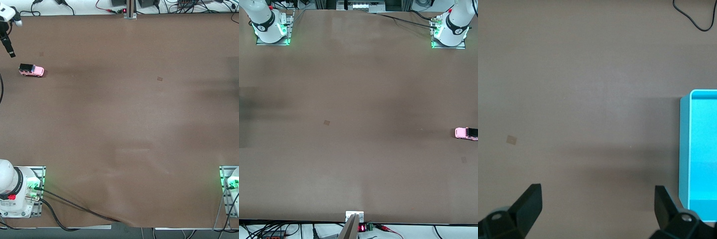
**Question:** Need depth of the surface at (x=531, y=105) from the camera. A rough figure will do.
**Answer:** 58 centimetres

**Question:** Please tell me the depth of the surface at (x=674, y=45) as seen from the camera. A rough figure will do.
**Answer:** 54 centimetres

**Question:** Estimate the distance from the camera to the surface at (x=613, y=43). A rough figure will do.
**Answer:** 55 centimetres

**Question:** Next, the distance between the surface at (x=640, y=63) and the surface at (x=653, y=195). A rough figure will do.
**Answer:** 39 centimetres

